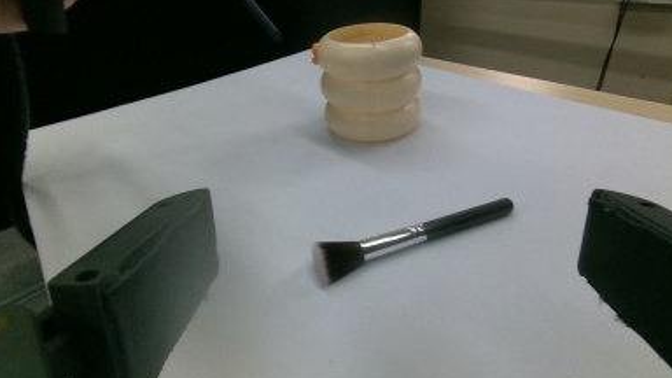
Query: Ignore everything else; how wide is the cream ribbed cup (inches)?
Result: 3.8 inches.
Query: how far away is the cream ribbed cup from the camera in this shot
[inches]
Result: 13.6 inches.
